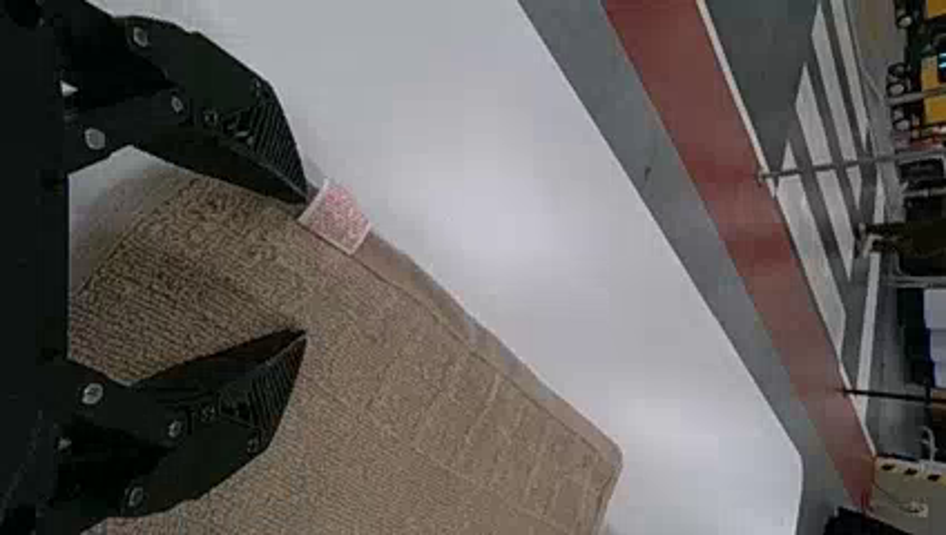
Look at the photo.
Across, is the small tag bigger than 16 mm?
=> yes
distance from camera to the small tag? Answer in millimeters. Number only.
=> 202
